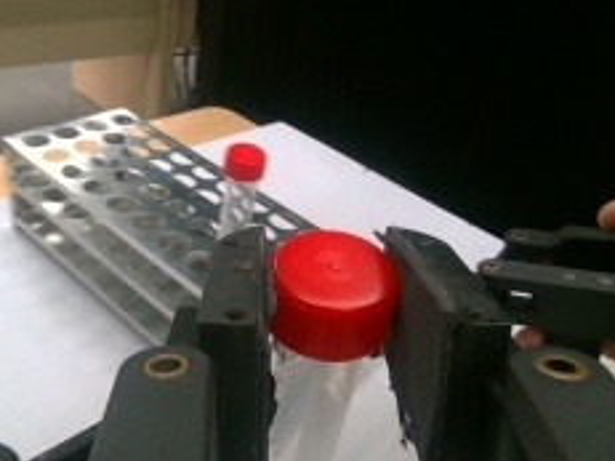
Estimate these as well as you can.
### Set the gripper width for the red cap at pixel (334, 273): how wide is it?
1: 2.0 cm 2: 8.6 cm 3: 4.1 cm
1

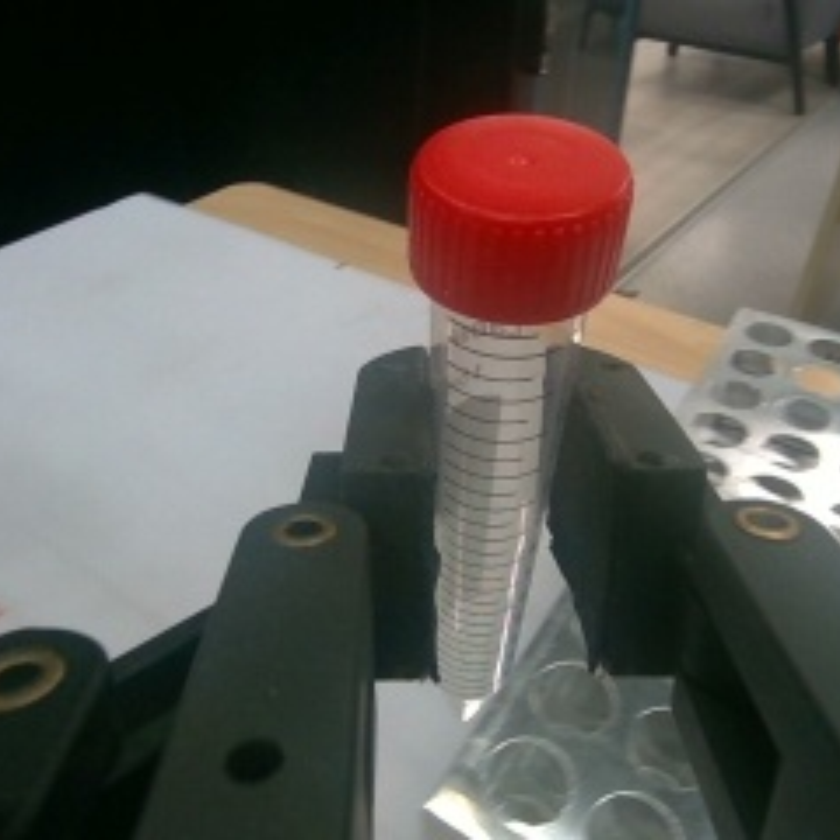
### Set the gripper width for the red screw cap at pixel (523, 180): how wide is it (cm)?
1.7 cm

